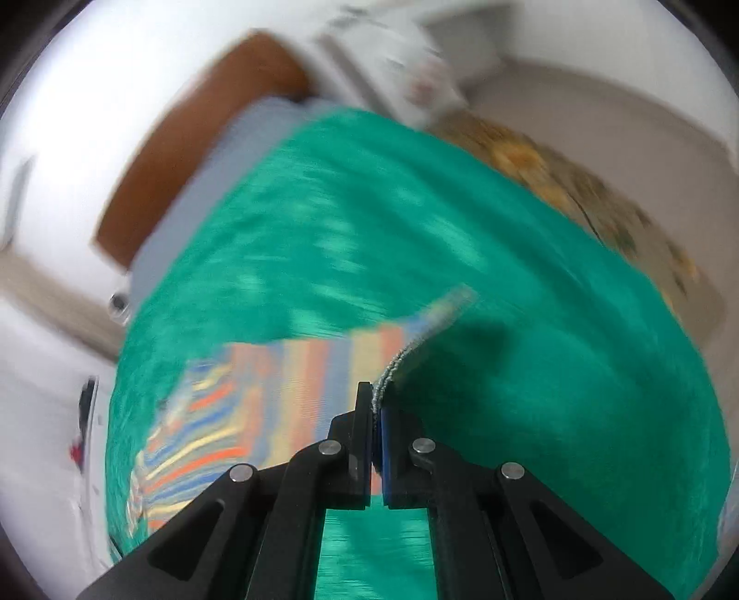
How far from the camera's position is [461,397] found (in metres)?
0.162

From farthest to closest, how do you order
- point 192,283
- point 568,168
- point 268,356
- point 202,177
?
1. point 202,177
2. point 568,168
3. point 192,283
4. point 268,356

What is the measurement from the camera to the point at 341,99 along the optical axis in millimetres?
1348

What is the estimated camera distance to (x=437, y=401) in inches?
6.64

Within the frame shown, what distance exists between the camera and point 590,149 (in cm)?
75.4

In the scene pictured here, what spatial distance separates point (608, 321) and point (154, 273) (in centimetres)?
163.6

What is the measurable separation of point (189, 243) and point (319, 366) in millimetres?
981

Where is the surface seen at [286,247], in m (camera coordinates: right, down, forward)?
(-0.118, -0.095, 0.365)

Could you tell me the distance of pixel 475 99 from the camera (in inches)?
50.47

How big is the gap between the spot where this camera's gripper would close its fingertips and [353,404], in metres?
0.079

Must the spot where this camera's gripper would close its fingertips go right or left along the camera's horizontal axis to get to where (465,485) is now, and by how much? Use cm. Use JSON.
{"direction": "right", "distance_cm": 2.2}

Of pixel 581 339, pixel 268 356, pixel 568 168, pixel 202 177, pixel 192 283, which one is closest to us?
pixel 581 339

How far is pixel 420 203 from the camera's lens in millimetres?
269

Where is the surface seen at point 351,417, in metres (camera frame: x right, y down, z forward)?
(-0.008, 0.037, 0.099)

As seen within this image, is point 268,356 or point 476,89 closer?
point 268,356

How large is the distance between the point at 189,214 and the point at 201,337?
105.4cm

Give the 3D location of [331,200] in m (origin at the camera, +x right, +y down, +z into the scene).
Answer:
(-0.057, -0.158, 0.360)

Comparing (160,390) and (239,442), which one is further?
(160,390)

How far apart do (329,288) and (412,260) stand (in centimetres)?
8.7

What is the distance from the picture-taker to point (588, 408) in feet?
0.375

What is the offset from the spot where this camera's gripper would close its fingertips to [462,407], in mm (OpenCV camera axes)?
(52, 18, 30)

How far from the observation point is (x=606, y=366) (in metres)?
0.120

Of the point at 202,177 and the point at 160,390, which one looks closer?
the point at 160,390

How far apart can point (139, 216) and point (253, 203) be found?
1.469 metres

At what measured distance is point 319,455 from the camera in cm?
7.4

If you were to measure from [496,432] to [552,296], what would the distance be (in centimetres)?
9.3

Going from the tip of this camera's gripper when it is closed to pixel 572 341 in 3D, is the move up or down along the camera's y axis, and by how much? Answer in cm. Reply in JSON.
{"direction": "up", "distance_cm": 2.2}
